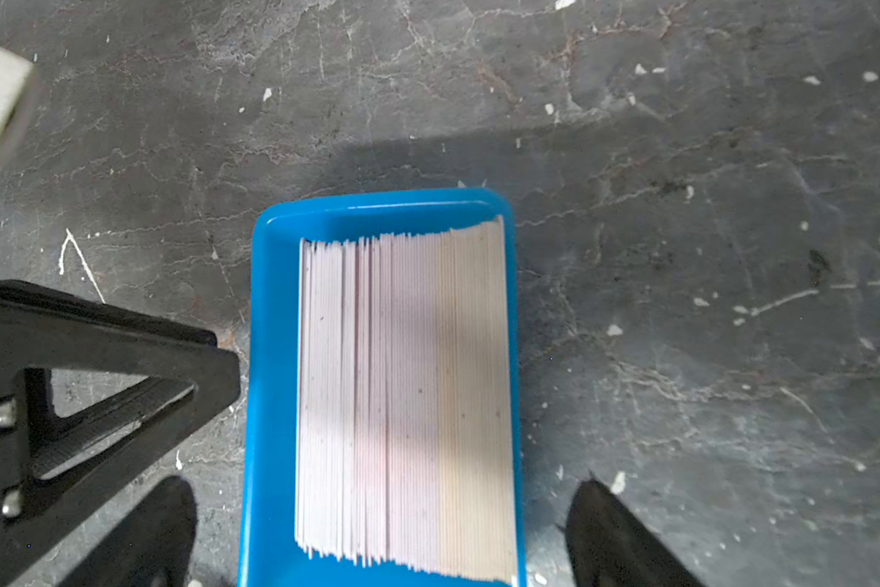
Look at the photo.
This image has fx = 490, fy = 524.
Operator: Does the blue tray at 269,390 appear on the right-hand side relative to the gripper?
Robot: No.
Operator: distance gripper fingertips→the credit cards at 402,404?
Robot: Measured from the fingertips, the credit cards at 402,404 are 0.044 metres away.
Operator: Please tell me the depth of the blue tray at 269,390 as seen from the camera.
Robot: The z-distance from the camera to the blue tray at 269,390 is 0.170 metres.
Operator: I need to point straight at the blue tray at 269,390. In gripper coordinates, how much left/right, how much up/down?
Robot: To center the blue tray at 269,390 on the tool axis, the gripper moves 0.042 metres left and 0.036 metres down.
